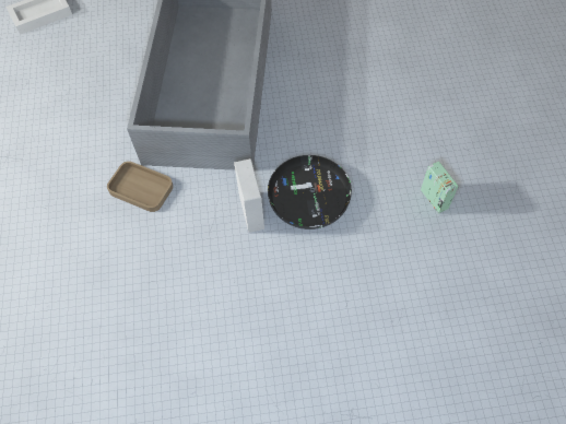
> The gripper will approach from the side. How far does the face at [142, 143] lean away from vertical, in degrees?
Roughly 0 degrees.
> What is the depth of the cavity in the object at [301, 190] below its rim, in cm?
Roughly 1.4 centimetres.
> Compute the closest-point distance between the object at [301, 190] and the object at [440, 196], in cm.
Roughly 8.6 centimetres.
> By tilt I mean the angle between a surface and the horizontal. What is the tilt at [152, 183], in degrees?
Roughly 0 degrees.
